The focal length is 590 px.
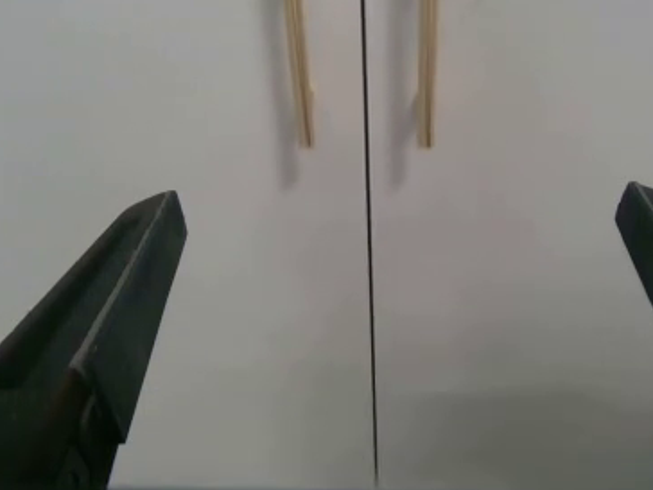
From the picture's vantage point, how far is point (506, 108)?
1.313 feet

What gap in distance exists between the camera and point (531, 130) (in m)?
0.409

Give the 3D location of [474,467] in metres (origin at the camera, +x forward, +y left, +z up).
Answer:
(0.673, -0.175, -0.262)

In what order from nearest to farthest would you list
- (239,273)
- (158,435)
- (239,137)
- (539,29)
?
(539,29) → (239,137) → (239,273) → (158,435)

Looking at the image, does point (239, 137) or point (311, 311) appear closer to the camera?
point (239, 137)

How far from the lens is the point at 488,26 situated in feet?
1.204

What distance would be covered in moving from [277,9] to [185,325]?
310 mm

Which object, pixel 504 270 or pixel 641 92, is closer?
pixel 641 92

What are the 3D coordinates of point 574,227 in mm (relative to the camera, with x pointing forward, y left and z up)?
(456, -201, 14)

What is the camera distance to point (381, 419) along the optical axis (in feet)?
2.057

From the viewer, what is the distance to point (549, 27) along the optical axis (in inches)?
14.32

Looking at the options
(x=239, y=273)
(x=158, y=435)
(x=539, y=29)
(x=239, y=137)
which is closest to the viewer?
(x=539, y=29)

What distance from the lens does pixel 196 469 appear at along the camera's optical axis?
0.707 metres

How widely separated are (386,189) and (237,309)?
7.37 inches

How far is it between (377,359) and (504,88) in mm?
292

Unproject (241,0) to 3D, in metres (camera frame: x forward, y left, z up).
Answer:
(0.372, 0.054, 0.157)

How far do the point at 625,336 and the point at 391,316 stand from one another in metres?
0.220

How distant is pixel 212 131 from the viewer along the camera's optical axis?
1.417ft

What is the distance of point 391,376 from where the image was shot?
583 millimetres

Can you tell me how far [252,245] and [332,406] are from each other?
224 millimetres

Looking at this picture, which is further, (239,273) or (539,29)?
(239,273)

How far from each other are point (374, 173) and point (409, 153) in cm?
3.2

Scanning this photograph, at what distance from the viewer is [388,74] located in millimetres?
393
